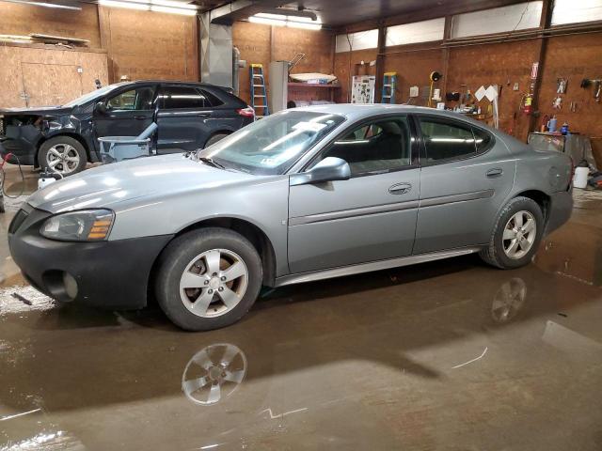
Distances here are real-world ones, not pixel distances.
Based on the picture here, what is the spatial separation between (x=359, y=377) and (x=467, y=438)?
0.61m

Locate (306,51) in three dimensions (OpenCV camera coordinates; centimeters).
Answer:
(17, -563, 1557)

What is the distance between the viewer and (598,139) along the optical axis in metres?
9.27

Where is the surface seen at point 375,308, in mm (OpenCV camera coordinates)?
(514, 572, 3318)

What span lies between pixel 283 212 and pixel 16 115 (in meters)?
6.09

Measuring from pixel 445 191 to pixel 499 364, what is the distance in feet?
4.30

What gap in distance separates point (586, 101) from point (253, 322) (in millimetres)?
9156

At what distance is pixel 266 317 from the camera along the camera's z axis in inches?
124

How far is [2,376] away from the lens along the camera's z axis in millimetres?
2395

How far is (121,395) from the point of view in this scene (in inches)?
89.9

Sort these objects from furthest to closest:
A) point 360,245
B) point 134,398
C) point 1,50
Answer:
point 1,50, point 360,245, point 134,398

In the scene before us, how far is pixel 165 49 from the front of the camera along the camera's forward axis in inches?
519

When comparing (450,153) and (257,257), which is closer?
(257,257)

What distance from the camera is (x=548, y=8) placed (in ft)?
32.1

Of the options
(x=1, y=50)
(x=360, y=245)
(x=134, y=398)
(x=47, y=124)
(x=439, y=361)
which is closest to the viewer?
(x=134, y=398)

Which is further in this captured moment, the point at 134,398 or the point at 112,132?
the point at 112,132

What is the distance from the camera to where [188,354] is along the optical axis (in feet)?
8.68

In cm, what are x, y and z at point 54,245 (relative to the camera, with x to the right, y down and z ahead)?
(-133, 11, 261)

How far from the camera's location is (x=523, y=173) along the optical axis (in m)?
3.88

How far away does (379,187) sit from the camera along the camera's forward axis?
3.24 m

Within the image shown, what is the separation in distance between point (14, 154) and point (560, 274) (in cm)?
730

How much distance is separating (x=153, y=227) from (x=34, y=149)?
5.68 meters

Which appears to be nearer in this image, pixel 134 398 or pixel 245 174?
pixel 134 398
